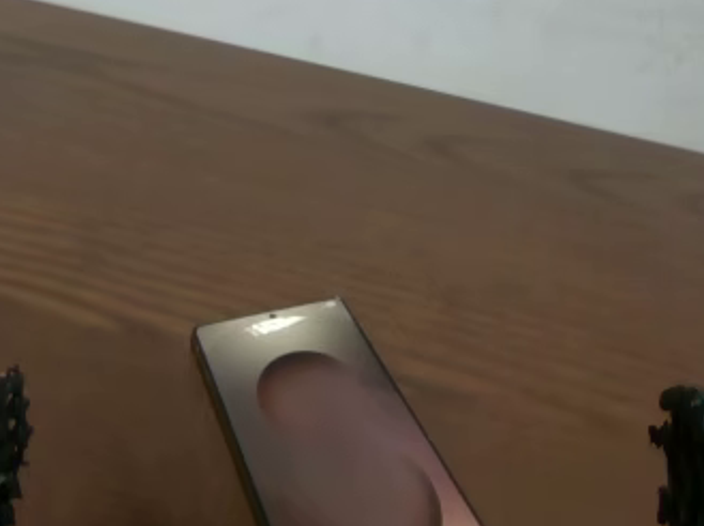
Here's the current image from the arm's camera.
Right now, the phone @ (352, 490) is 18.8 cm from the gripper tips.
